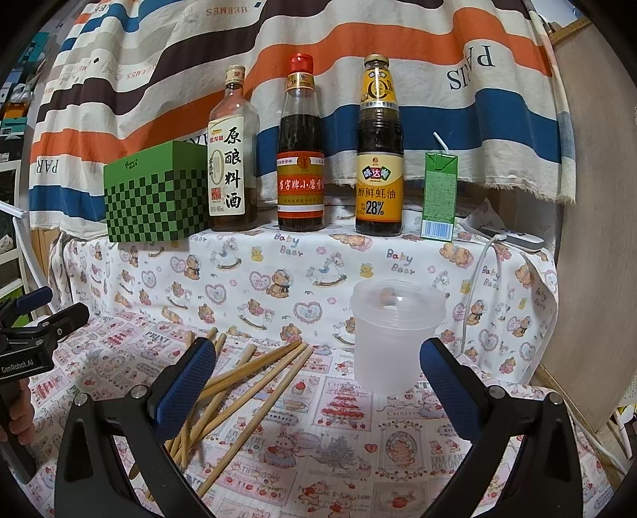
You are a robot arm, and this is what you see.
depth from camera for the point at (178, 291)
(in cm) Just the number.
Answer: 32.7
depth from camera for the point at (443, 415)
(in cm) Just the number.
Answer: 18.3
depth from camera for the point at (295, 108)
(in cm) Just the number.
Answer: 26.5
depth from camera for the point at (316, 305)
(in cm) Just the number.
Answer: 30.2
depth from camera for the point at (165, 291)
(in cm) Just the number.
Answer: 32.9
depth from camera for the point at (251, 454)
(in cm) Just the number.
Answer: 15.0
